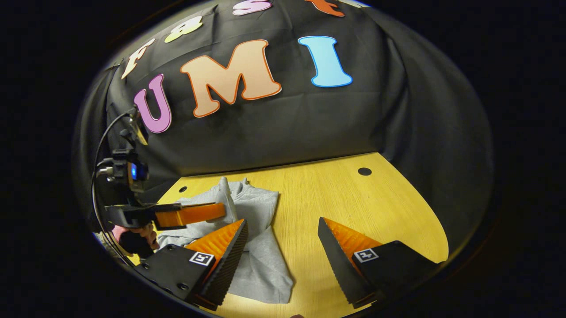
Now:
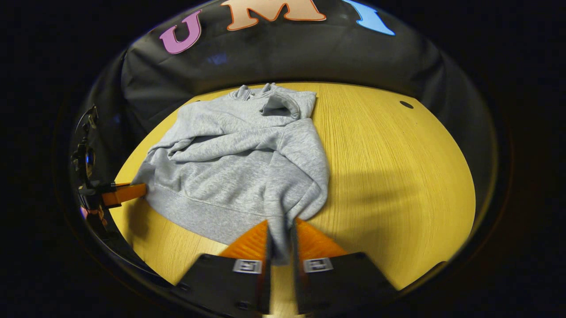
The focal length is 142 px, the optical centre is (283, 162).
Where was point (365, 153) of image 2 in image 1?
[312, 250]
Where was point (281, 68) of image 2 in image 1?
[251, 158]
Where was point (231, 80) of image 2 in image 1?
[212, 169]
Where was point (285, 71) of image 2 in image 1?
[254, 160]
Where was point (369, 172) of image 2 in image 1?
[312, 265]
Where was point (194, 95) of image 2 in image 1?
[181, 176]
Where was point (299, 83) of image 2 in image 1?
[268, 171]
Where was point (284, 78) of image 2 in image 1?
[254, 167]
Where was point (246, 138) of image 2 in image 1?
hidden
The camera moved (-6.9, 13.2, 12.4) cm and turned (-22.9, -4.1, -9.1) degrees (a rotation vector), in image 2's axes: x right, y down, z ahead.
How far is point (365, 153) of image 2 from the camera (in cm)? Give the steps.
Match in image 1: (312, 250)
Lens distortion: too large to triangulate
Estimated depth ≈ 19.0 cm
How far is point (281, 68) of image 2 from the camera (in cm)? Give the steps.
Match in image 1: (251, 158)
Lens distortion: too large to triangulate
Estimated depth ≈ 42.6 cm
